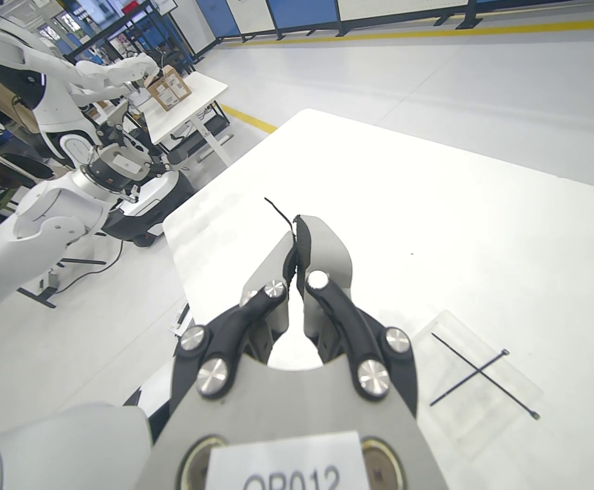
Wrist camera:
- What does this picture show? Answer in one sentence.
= A two-fingered gripper holds a thin dark strip above a white table where two crossed black ties lie on a clear flat piece, with a white robot and a cardboard box in the background.
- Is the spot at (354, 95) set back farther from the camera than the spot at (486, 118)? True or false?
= True.
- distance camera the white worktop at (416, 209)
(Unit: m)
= 0.36
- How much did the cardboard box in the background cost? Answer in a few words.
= Can't tell from the photo.
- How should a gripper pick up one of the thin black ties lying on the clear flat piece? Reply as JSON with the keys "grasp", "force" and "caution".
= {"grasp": "pinch one tie across its thin strip with the fingertips", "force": "light but firm enough to stop it slipping", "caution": "the two ties cross, so avoid dragging the other one or the clear piece along"}
